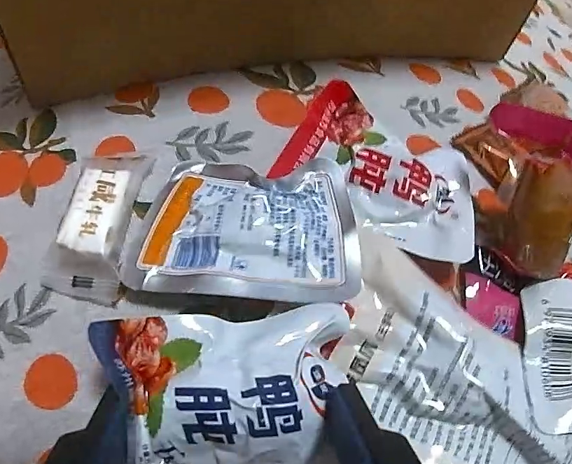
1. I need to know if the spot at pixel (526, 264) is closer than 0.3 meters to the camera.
Yes.
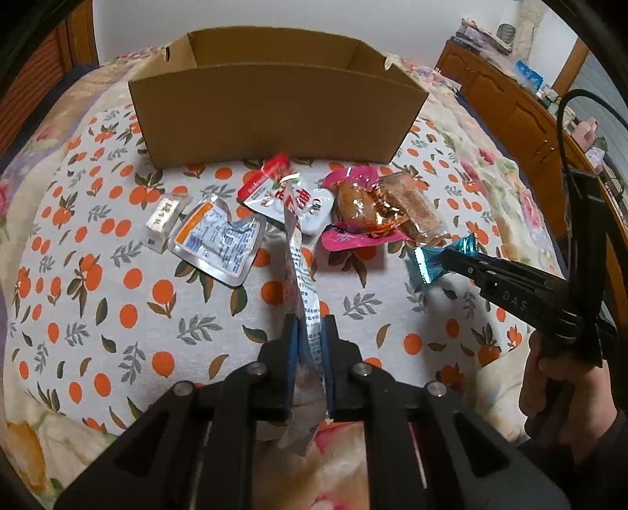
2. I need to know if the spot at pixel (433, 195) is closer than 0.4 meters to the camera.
Yes.
